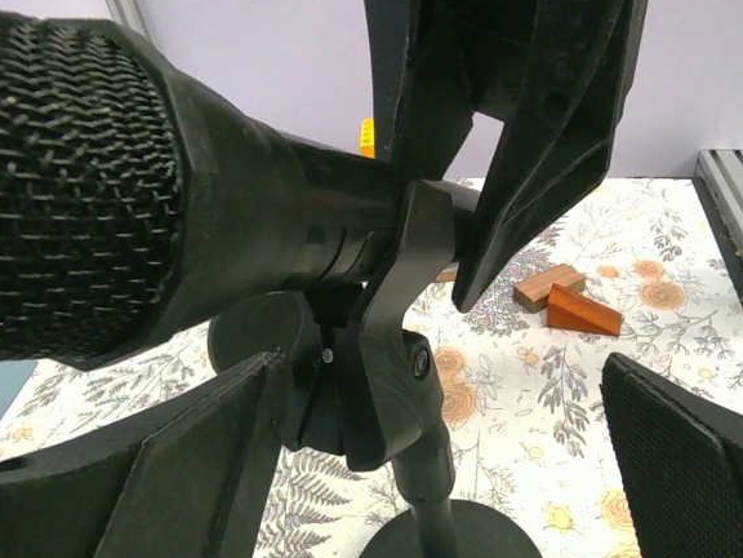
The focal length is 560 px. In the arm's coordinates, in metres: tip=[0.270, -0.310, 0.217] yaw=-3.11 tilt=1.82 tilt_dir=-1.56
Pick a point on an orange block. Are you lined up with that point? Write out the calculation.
Orange block: pixel (577, 314)
Going straight down, the gripper lands: below the image
Error right in the image: about 0.090 m
Error up in the image: about 0.248 m
Image right, in the arm's axes = (cos(yaw), sin(yaw)) = (cos(-3.11), sin(-3.11)) = (-1.000, -0.032)
Image up, in the arm's axes = (-sin(yaw), cos(yaw)) = (0.032, -1.000)
Move = error right * image right + error up * image up = 0.090 * (-1.000, -0.032) + 0.248 * (0.032, -1.000) = (-0.082, -0.251) m
New position = tip + move = (0.270, -0.310) + (-0.082, -0.251) = (0.188, -0.561) m
Length of the move = sqrt((-0.082)^2 + (-0.251)^2) = 0.264 m
Lined up (within 0.02 m)? 0.264 >= 0.02, so no
